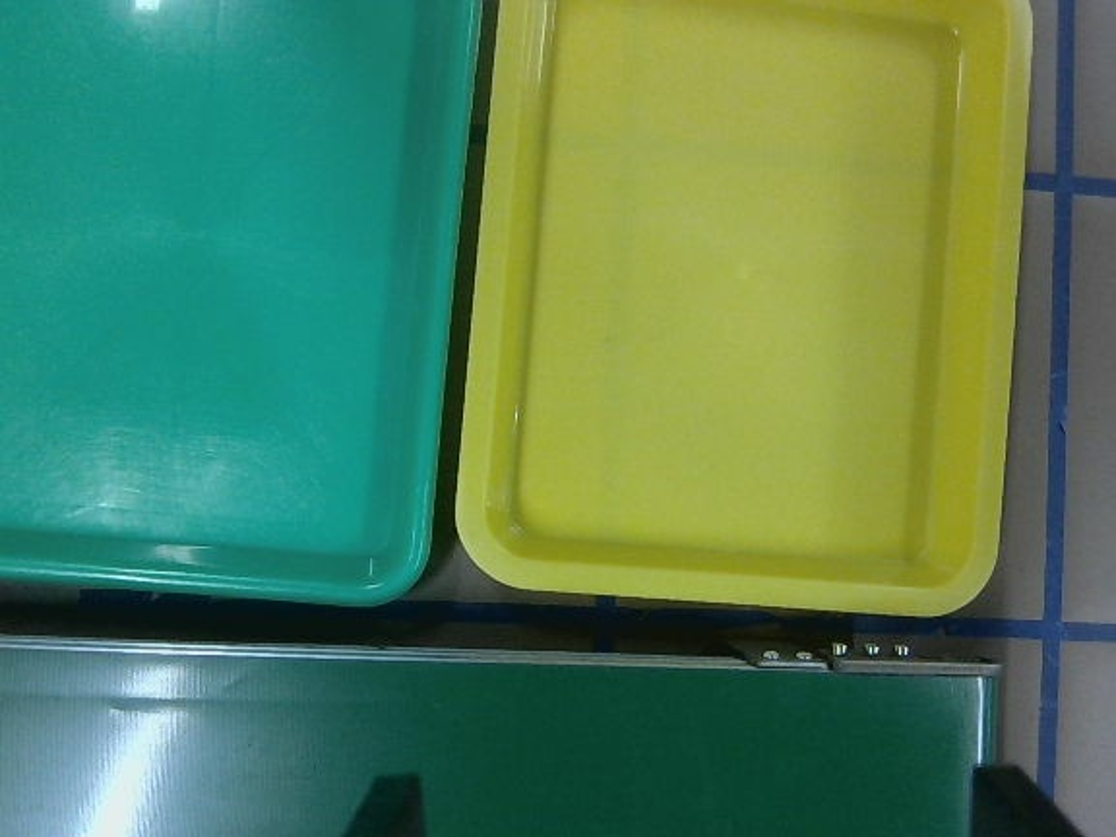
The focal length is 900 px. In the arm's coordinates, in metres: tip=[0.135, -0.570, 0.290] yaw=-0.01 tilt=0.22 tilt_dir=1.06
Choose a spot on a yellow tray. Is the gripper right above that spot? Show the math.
Yellow tray: at (743, 338)
Going straight down, the gripper lands at: (589, 632)
Offset right in the image ≈ 0.081 m
Offset up in the image ≈ 0.147 m
Image right, in the arm's axes = (cos(yaw), sin(yaw)) = (cos(-0.01), sin(-0.01)) = (1.000, -0.010)
Image up, in the arm's axes = (-sin(yaw), cos(yaw)) = (0.010, 1.000)
Move = offset right × image right + offset up × image up = 0.081 × (1.000, -0.010) + 0.147 × (0.010, 1.000) = (0.082, 0.146) m
Target = tip + move = (0.135, -0.570) + (0.082, 0.146) = (0.217, -0.424) m
Length of the move = √(0.082² + 0.146²) = 0.167 m
Lined up (within 0.02 m)? 0.167 ≥ 0.02, so no
